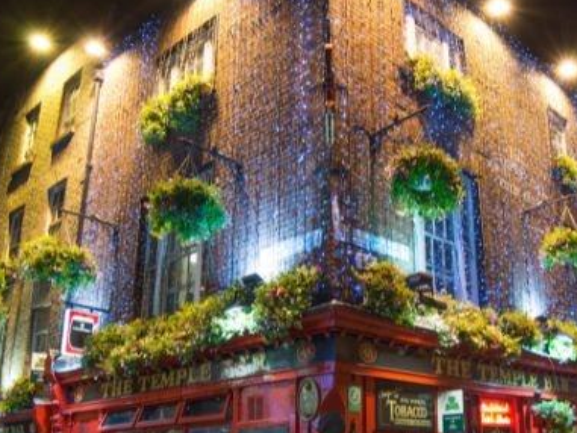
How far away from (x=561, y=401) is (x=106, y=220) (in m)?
10.7

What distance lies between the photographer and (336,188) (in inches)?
447

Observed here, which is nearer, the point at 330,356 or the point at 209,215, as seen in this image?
the point at 330,356

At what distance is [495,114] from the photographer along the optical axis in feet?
53.3

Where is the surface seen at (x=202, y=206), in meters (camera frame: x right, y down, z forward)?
(-1.48, -0.16, 12.13)

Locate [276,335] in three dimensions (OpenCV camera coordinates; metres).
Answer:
(-0.18, 1.78, 10.31)

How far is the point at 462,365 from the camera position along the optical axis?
39.7 ft

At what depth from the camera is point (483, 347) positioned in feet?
39.2

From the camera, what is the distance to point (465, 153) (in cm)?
1466

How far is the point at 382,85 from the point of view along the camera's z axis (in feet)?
43.1

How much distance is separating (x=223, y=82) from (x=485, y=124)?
234 inches

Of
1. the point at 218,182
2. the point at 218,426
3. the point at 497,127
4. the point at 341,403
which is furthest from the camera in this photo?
the point at 497,127

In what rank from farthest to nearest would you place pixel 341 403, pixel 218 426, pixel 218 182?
pixel 218 182
pixel 218 426
pixel 341 403

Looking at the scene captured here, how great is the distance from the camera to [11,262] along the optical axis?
18.1 metres

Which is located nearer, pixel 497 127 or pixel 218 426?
pixel 218 426

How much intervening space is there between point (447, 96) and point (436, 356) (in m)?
5.49

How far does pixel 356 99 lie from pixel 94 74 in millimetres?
9072

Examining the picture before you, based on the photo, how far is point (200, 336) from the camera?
11506 mm

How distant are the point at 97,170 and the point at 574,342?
38.9 feet

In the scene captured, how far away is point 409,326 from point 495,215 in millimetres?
5152

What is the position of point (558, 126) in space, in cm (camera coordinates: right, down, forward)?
(744, -248, 1906)

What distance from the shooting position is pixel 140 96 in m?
16.9

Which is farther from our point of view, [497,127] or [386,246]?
[497,127]
